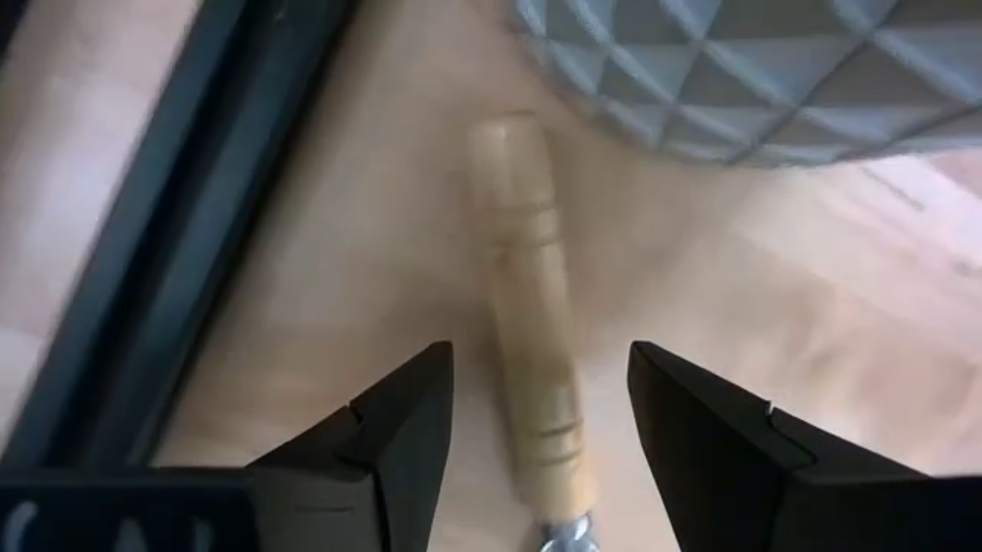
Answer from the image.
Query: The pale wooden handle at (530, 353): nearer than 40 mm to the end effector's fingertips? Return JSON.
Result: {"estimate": true}
